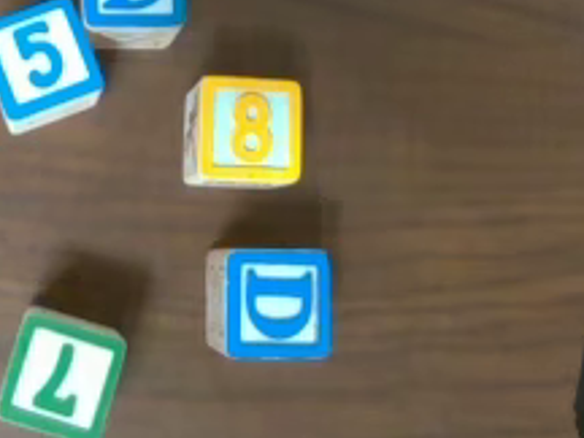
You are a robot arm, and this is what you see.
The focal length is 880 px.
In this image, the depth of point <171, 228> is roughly 28.4 cm.
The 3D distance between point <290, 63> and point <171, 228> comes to 6.9 cm.
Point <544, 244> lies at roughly 32.1 cm from the camera.
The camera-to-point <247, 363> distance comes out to 29.0 cm.
